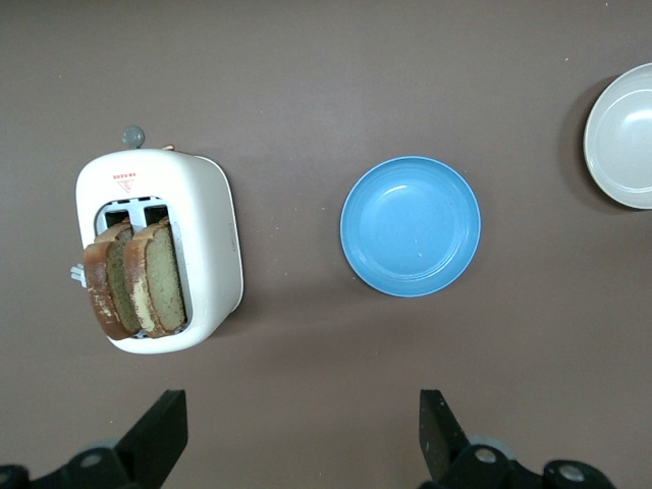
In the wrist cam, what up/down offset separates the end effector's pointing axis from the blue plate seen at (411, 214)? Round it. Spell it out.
eight centimetres up
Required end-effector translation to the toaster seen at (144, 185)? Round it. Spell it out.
eighteen centimetres to the left, eleven centimetres up and twenty-five centimetres forward
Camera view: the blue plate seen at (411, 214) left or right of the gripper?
right
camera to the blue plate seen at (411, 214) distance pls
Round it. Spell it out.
fifty-seven centimetres
